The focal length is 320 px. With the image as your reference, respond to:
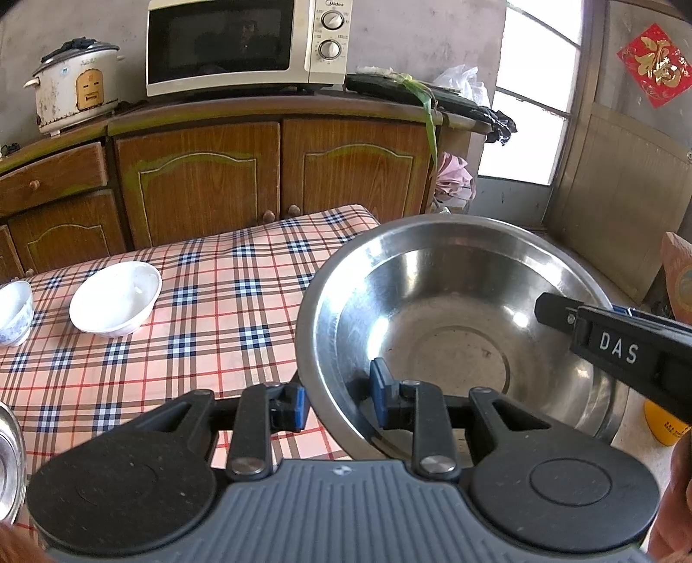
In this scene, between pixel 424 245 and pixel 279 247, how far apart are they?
0.424 metres

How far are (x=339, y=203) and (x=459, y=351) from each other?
63.7 centimetres

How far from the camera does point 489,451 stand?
0.217 ft

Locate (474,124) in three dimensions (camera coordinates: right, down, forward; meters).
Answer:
(0.344, -0.454, 0.723)

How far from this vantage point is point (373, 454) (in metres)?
0.103

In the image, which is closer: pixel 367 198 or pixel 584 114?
pixel 367 198

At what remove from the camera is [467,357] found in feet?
0.577

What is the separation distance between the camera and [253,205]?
2.281ft

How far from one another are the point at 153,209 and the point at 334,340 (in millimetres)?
674

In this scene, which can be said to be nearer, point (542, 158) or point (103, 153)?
point (103, 153)

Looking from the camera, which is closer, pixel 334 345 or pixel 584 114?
pixel 334 345

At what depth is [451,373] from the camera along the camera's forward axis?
0.563 feet

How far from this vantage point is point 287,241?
598 mm

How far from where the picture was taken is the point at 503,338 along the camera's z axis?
178 millimetres

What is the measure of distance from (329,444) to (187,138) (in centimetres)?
62.2

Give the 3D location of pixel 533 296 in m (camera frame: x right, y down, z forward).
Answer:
(0.116, 0.000, 0.174)

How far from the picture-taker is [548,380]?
0.491 feet
